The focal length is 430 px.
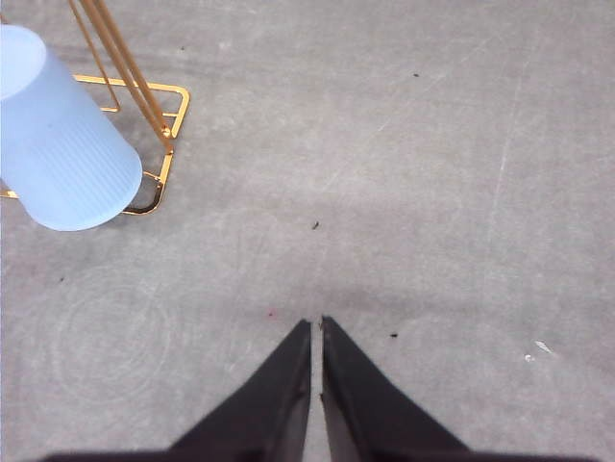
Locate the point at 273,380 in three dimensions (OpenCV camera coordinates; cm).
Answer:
(-0.9, 3.2, 9.2)

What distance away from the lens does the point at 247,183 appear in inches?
14.26

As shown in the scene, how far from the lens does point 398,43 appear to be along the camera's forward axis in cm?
42.9

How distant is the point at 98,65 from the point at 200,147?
113 millimetres

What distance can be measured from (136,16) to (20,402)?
362mm

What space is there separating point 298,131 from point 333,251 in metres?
0.118

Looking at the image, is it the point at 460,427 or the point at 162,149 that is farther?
the point at 162,149

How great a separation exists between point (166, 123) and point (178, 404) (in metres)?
0.213

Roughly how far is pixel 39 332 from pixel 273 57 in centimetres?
30.5

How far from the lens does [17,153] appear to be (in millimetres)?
233

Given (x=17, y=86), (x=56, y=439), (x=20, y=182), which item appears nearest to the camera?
(x=17, y=86)

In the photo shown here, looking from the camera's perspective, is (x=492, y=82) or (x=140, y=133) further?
(x=492, y=82)

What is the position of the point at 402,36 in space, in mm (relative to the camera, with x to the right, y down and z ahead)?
(85, -192, 433)

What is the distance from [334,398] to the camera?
0.319 feet

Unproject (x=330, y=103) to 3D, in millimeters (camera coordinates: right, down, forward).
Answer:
(13, -115, 398)

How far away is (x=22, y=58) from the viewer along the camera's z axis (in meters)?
0.220

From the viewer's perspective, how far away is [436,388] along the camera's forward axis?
0.298 metres

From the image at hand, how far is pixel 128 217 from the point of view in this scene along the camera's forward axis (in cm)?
34.8

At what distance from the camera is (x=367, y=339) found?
12.23 inches

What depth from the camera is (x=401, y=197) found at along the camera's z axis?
0.358m

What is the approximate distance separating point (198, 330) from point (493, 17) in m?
0.413

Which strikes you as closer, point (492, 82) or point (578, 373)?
point (578, 373)

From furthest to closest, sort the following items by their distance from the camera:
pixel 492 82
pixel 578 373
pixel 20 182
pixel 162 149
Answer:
pixel 492 82, pixel 162 149, pixel 578 373, pixel 20 182
